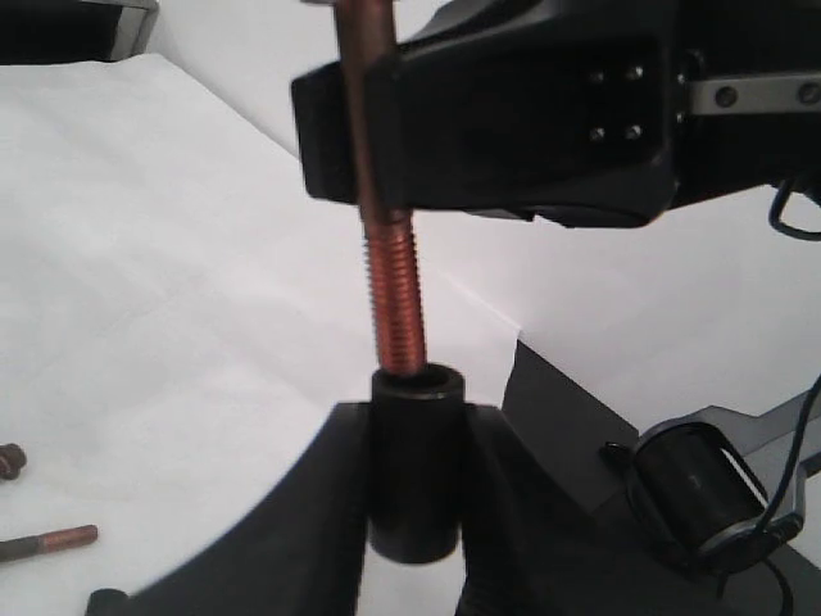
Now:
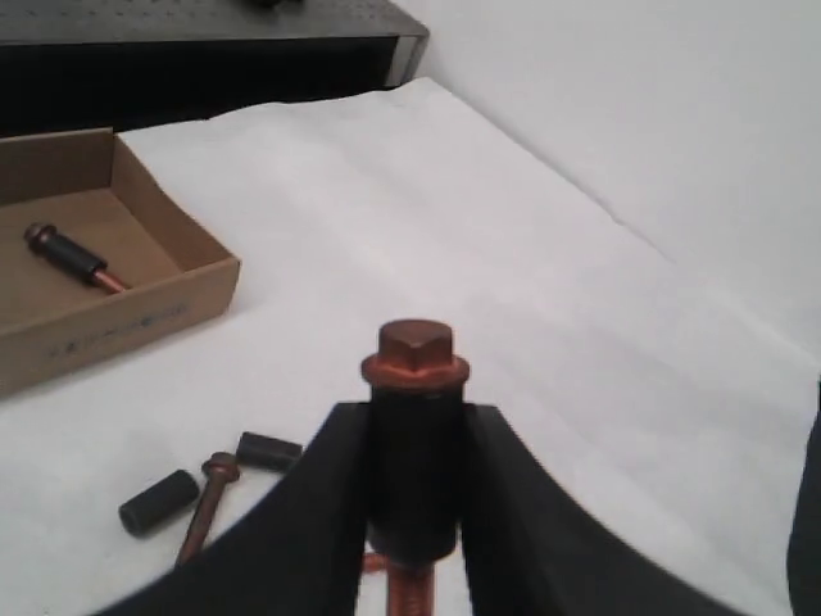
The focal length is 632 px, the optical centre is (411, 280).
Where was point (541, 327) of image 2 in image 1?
[269, 302]
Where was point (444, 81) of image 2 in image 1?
[176, 59]
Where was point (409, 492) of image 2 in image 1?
moved
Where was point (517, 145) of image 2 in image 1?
[256, 129]
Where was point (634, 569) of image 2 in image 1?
on the gripper
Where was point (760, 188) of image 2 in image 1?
hidden
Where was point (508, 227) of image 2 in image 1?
[241, 207]
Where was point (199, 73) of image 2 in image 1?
out of view
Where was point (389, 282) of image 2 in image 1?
[98, 258]
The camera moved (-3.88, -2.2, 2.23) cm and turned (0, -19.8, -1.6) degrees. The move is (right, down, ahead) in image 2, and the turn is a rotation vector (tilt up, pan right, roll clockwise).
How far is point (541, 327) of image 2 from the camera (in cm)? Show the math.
Match in image 1: (269, 302)
Lens distortion: small
With the camera's turn undone = (269, 302) rotated by (0, 19.8, 1.6) degrees = (490, 301)
Parallax in x = 490 - 541 = -51 px
Pixels from centre = 490 - 411 = 79 px
Depth = (focal length · move right - pixels from centre · move ahead) / parallax = (632 · (-3.88) - 79 · 2.23) / (-51) = (-2452.16 - 176.17) / (-51) = -2628.33 / (-51) = 51.5 cm
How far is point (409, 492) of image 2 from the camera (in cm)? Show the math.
Match in image 1: it moved, so can't triangulate
Depth by eye ≈ 10.1 cm
